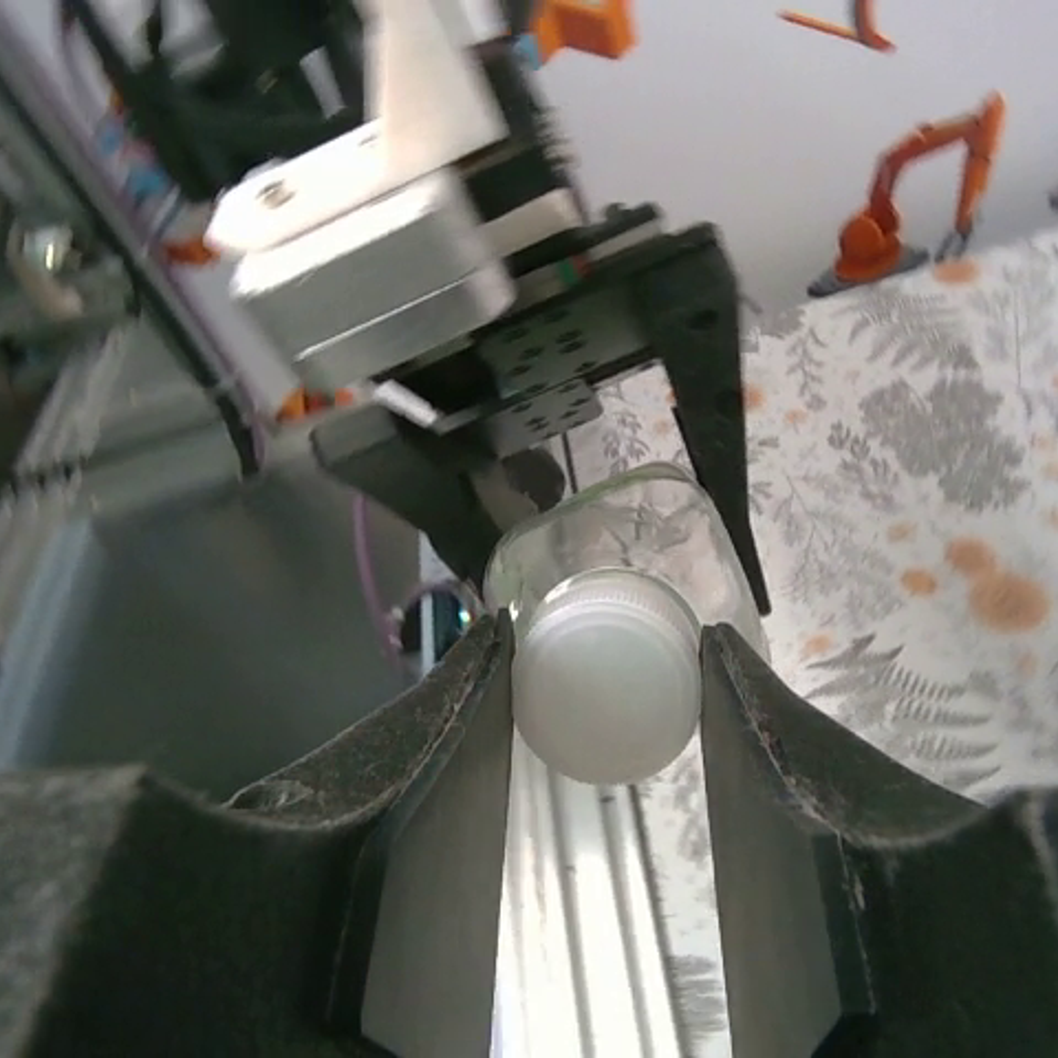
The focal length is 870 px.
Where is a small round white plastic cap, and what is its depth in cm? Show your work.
Location: (609, 651)
Edges: (606, 571), (606, 783)
Size in pixels = 783 - 571 = 212 px
Actual size: about 3.6 cm
Depth = focal length * actual size / size in pixels = 870 * 3.6 / 212 = 14.8 cm
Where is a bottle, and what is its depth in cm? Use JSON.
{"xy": [609, 583], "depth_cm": 14.2}
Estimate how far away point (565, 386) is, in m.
0.24
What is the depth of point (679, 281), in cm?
19.3
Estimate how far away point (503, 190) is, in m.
0.14
